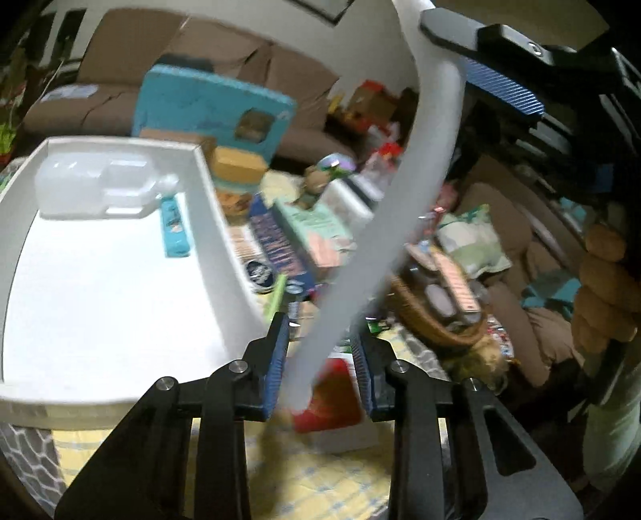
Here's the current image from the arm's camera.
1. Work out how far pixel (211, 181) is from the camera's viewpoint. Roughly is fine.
The depth is 0.34 meters.
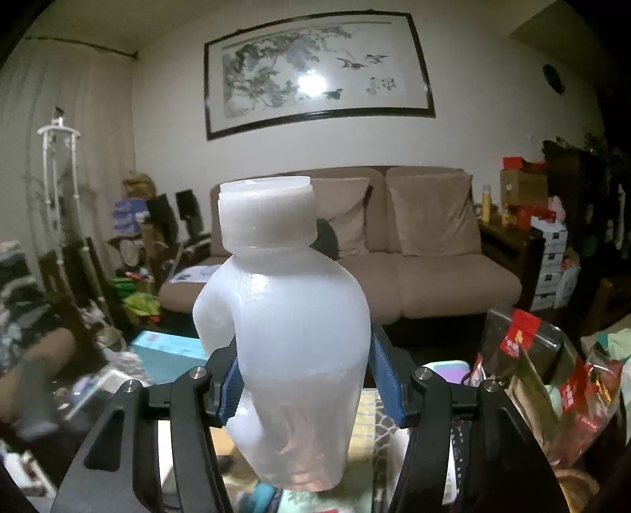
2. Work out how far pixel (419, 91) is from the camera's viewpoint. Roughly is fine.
The depth is 1.26 meters.
